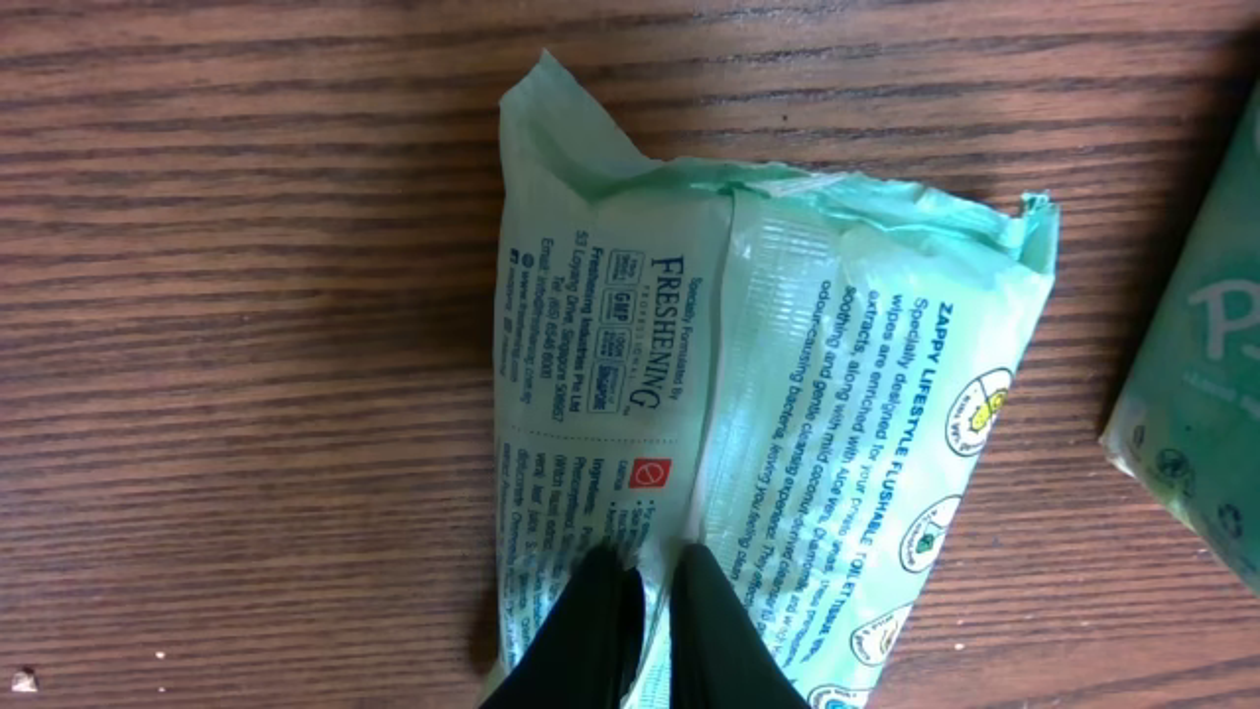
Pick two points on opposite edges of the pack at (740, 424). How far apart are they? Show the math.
Actual size: about 6.5 cm
Opposite edges: (494, 355), (964, 488)
Size in the image = sqrt((964 - 494)^2 + (488 - 355)^2) = 488 px
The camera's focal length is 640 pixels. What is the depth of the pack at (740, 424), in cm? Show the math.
Depth = focal length * actual size / size in the image = 640 * 6.5 / 488 = 8.5 cm
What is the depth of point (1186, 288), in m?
0.099
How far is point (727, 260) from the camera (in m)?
0.074
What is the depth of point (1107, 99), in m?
0.095
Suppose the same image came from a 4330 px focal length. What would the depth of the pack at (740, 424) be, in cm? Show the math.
Depth = focal length * actual size / size in the image = 4330 * 6.5 / 488 = 57.7 cm
